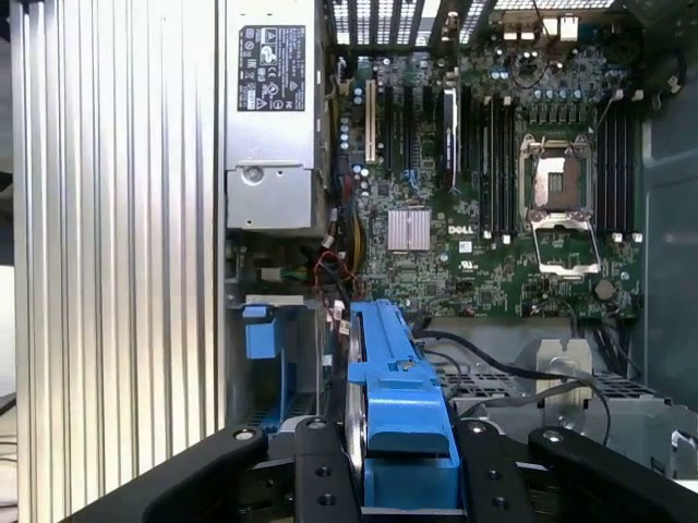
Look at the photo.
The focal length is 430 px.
Input: Less than 71 cm between the lens and pixel (26, 201)? Return a boolean.
Output: True
Input: Quick one: depth of pixel (137, 80)? Round it.
Output: 49 cm
Input: Who's farther from the camera here, pixel (34, 256) or pixel (629, 499)?
Output: Pixel (34, 256)
Input: What's the distance from my viewpoint to pixel (374, 97)? Round it.
Output: 46 cm
Input: Depth to pixel (201, 385), please. Round it.
Output: 50 cm
